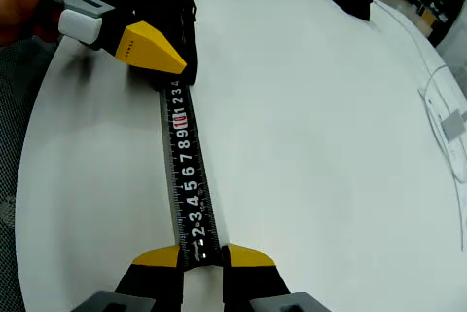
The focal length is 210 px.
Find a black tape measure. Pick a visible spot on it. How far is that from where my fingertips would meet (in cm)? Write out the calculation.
Where the fingertips would meet: pixel (210, 237), depth ≈ 12.5 cm
Black tape measure: pixel (189, 192), depth ≈ 12.0 cm
Ahead = object depth − fingertip depth = 12.0 − 12.5 = -0.5 cm
Right of the fingertips ≈ -1.3 cm
Down from the fingertips ≈ -3.2 cm
Total distance = √(ahead² + right² + down²) = √((-0.5)² + (-1.3)² + (-3.2)²) = 3.5 cm
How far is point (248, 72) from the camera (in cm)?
18.8
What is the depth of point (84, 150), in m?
0.155
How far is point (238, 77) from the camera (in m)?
0.185
